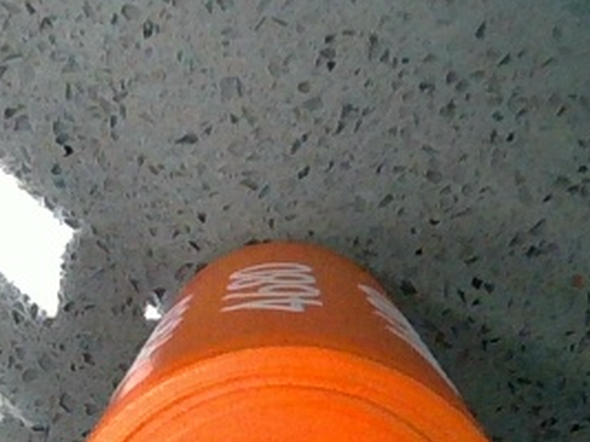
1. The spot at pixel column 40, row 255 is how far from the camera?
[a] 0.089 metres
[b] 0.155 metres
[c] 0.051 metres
[b]
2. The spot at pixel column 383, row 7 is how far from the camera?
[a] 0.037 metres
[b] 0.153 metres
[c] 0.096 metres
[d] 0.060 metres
[b]
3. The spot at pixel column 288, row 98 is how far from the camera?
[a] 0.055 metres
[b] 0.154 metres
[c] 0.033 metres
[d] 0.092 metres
[b]
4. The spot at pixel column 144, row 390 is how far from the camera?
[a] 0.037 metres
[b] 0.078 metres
[b]
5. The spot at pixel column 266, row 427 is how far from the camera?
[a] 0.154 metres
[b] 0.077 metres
[b]
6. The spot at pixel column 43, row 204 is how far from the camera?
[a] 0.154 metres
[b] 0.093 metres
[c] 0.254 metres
[a]
